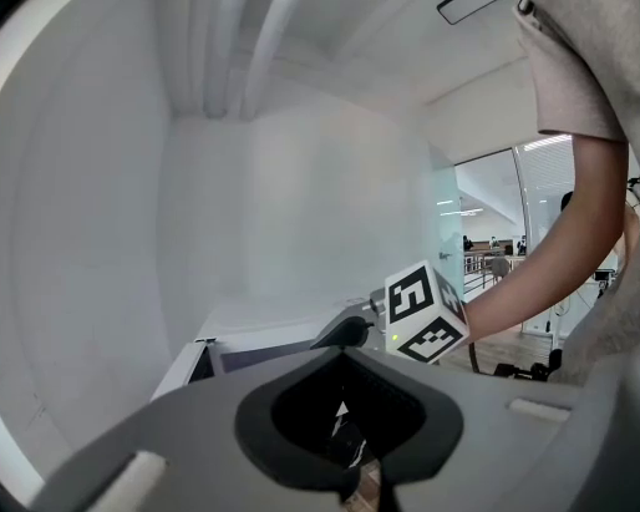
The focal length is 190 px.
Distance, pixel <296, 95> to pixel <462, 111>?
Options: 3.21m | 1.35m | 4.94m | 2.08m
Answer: 2.08m
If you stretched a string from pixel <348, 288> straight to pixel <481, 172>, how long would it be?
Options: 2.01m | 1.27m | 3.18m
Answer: 3.18m
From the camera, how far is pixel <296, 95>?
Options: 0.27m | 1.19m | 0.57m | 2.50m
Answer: 1.19m
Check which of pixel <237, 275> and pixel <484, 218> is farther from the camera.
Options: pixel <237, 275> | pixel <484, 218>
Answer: pixel <484, 218>
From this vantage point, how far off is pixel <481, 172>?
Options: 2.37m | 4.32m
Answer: 2.37m
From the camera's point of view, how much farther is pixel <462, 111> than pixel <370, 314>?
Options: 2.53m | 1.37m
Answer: 1.37m
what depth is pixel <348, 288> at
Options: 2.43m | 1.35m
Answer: 1.35m
